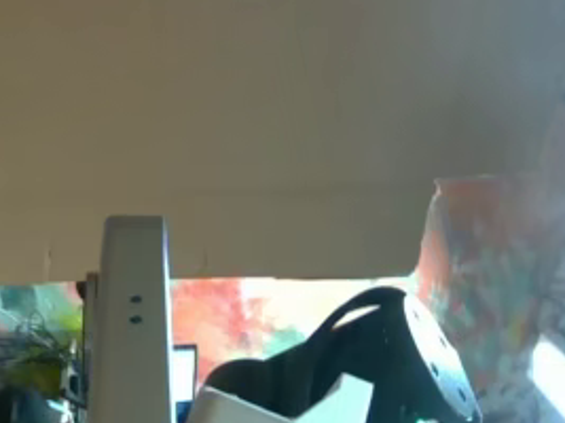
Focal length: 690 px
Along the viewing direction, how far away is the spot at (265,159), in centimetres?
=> 93.8
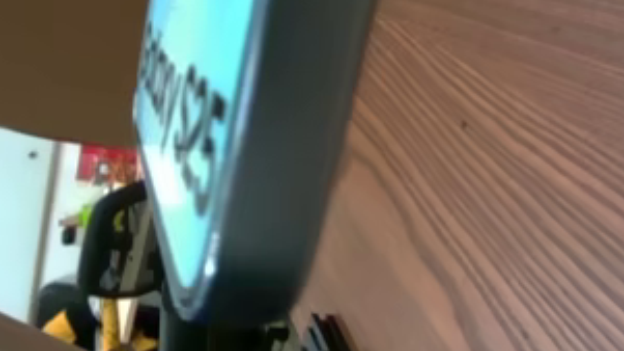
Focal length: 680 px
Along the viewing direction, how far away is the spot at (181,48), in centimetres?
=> 6.3
